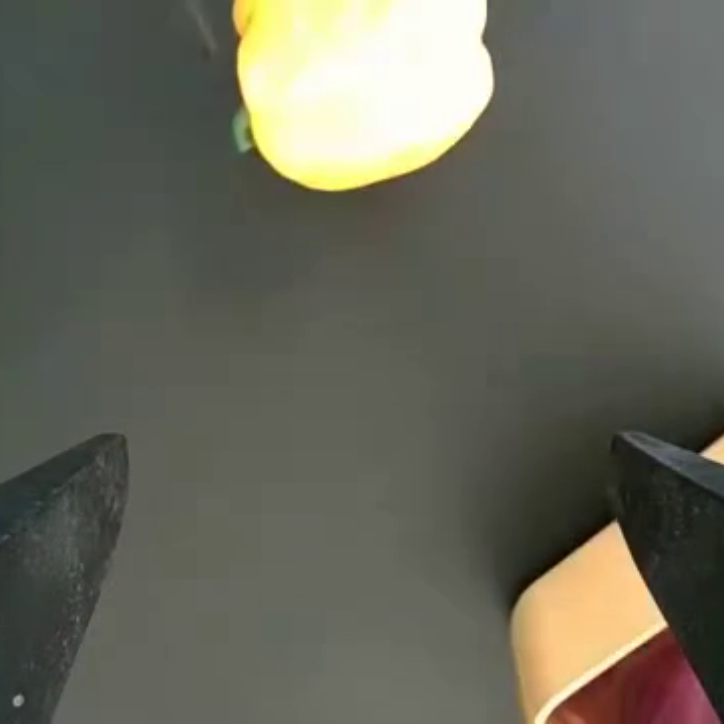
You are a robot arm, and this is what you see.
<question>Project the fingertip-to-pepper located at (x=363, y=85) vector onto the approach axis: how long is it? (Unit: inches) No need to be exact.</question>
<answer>4</answer>
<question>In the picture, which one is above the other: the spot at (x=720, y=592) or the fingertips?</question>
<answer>the fingertips</answer>
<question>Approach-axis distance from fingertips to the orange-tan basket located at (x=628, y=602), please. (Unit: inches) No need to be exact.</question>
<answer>4</answer>
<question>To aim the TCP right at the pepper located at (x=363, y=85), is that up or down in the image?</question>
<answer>up</answer>
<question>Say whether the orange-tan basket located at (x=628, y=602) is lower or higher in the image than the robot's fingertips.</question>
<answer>lower</answer>
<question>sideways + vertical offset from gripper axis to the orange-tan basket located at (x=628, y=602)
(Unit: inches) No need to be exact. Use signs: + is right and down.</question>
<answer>(+4, +5)</answer>
